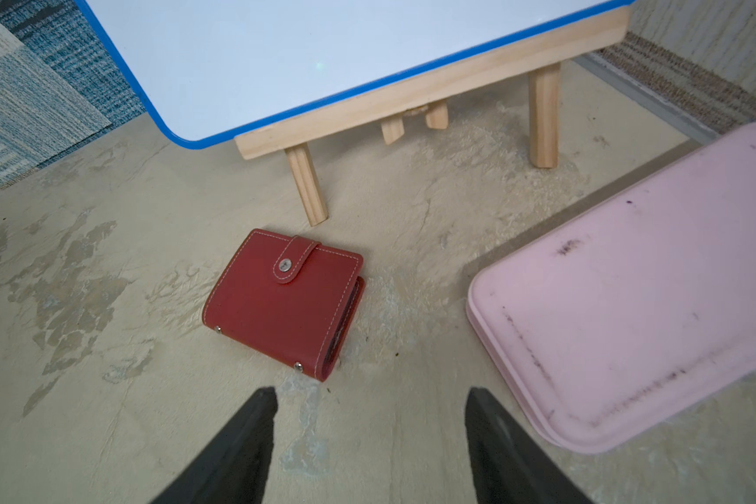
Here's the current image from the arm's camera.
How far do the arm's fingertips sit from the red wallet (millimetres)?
129 mm

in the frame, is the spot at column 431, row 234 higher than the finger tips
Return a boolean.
true

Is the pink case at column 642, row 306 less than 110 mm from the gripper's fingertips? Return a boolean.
false

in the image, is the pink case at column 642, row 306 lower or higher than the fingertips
higher

